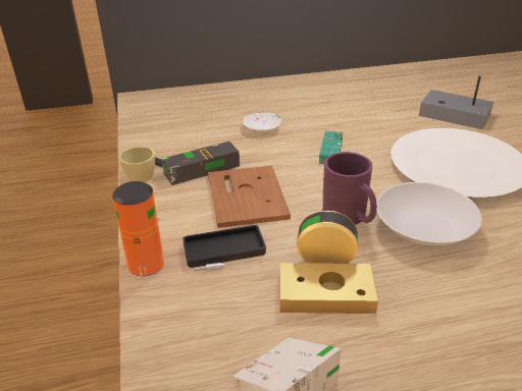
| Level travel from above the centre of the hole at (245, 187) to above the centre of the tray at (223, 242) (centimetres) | 15 centimeters |
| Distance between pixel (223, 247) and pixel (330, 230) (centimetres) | 18 centimeters |
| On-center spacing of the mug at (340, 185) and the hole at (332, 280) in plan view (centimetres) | 19 centimeters |
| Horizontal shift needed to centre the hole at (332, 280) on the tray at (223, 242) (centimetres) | 18 centimeters |
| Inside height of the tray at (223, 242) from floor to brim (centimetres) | 1 centimeter |
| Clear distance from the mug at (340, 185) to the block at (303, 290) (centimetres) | 9 centimeters |
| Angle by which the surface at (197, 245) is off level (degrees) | 1 degree |
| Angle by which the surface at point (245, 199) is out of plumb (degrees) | 90 degrees |
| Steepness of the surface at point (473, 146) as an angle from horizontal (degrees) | 14 degrees |
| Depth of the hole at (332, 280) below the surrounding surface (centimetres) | 2 centimeters |
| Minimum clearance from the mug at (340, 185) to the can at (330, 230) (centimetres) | 5 centimeters |
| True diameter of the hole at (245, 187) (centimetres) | 3 centimeters |
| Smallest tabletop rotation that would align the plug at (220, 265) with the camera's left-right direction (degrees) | 10 degrees |
